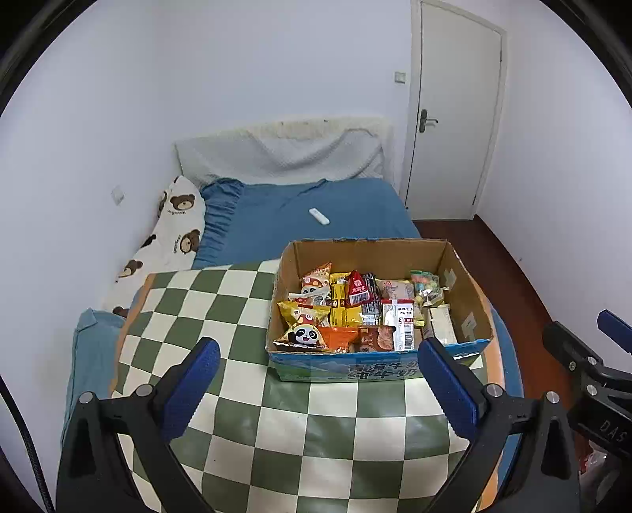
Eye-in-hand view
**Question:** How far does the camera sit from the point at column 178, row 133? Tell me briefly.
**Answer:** In this image, the depth of the point at column 178, row 133 is roughly 50.6 inches.

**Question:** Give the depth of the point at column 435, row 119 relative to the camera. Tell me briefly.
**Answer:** The camera sees the point at column 435, row 119 at a depth of 54.2 inches.

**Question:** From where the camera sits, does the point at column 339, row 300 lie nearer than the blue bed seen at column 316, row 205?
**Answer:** Yes.

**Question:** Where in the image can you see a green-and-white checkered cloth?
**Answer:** column 245, row 395

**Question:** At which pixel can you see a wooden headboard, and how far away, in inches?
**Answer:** This image doesn't seem to have a wooden headboard in it.

